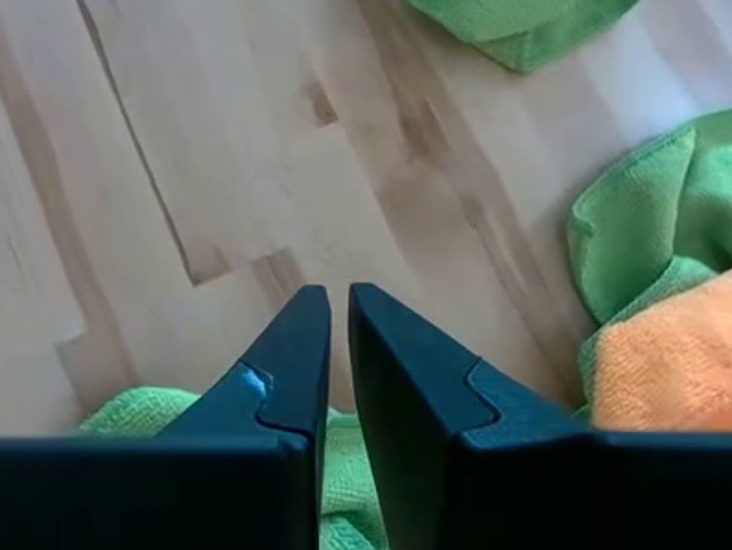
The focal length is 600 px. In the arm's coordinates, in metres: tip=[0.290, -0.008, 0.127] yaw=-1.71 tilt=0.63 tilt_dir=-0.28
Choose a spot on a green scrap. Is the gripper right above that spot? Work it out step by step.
Green scrap: pixel (343, 467)
Spot straight below the gripper: (284, 348)
Error right in the image ≈ 0.018 m
Error up in the image ≈ -0.041 m
Image right, in the arm's axes = (cos(yaw), sin(yaw)) = (cos(-1.71), sin(-1.71)) = (-0.139, -0.990)
Image up, in the arm's axes = (-sin(yaw), cos(yaw)) = (0.990, -0.139)
Move = error right × image right + error up × image up = 0.018 × (-0.139, -0.990) + (-0.041) × (0.990, -0.139) = (-0.043, -0.012) m
New position = tip + move = (0.290, -0.008) + (-0.043, -0.012) = (0.247, -0.020) m
Length of the move = √((-0.043)² + (-0.012)²) = 0.045 m
Lined up (within 0.02 m)? 0.045 ≥ 0.02, so no
